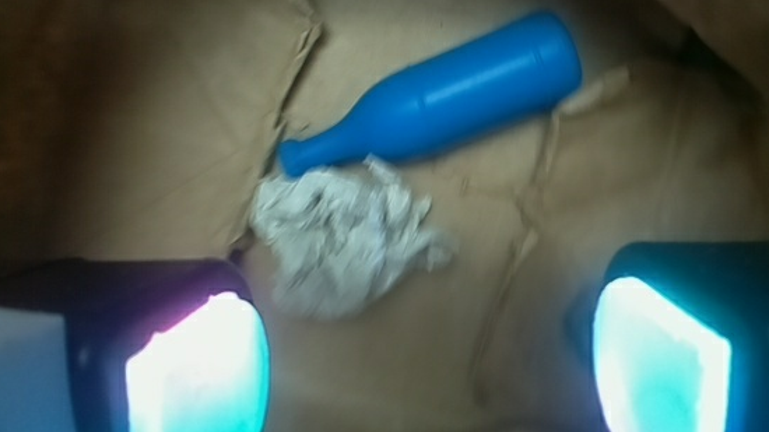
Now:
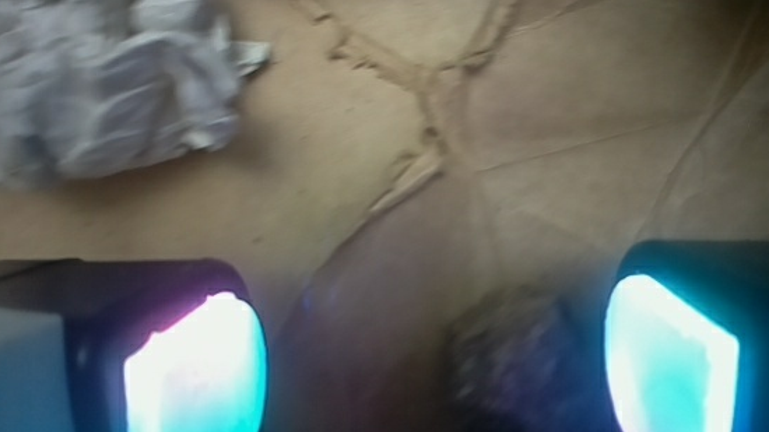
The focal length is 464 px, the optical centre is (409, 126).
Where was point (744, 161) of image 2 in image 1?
[694, 189]
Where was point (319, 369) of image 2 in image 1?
[505, 357]
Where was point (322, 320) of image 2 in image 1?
[499, 332]
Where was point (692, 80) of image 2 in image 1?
[655, 153]
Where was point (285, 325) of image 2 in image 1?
[480, 340]
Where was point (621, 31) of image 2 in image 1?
[611, 142]
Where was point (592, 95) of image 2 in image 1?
[605, 177]
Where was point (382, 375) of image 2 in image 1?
[538, 350]
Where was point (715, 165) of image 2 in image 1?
[679, 194]
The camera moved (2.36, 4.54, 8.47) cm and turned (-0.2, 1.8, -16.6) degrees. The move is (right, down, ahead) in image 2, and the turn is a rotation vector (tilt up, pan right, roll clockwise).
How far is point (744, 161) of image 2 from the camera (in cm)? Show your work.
Match in image 1: (694, 189)
Lens distortion: too large to triangulate
Estimated depth ~ 9.0 cm
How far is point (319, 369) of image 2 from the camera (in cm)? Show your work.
Match in image 1: (505, 357)
Lens distortion: small
With the camera's turn undone = (505, 357) rotated by (0.2, -1.8, 16.6) degrees = (421, 370)
Disparity in x = 421 - 319 = 102 px
Pixels from centre = 421 - 409 = 12 px
Depth = (focal length * move right - pixels from centre * move ahead) / disparity = (464 * 2.36 - 12 * 8.47) / 102 = (1095.04 - 101.64) / 102 = 993.4 / 102 = 9.7 cm
